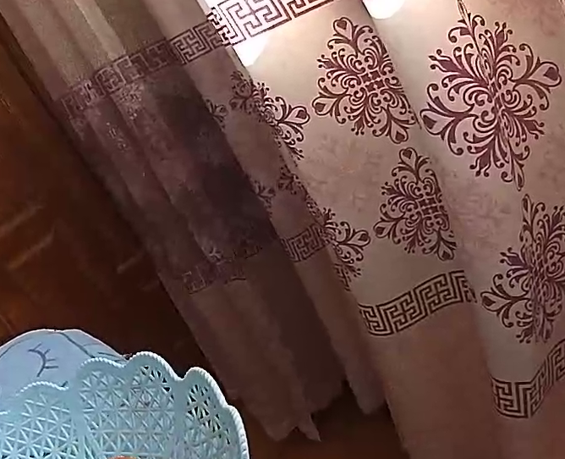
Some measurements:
Camera distance of the surface at (99, 333)? 132.2 cm
From the camera, how far is the surface at (400, 458)? 94.0 cm
please estimate depth for the surface at (84, 240) 127.5 cm
Between the surface at (320, 330) and the surface at (506, 380), which is further from where the shot was taken? the surface at (320, 330)
Say the depth of the surface at (409, 118). 57.3 cm
